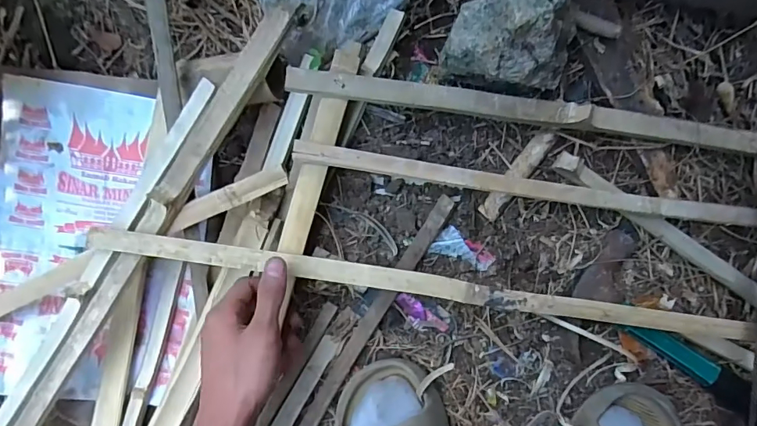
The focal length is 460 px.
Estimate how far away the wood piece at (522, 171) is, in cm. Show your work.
Endpoints: (553, 130), (483, 217)
Real size ≈ 10.7 cm
Size in pixels = sqrt((553 - 483)^2 + (217 - 130)^2) = 112 px
Distance = focal length * real size / size in pixels = 460 * 10.7 / 112 = 43.9 cm
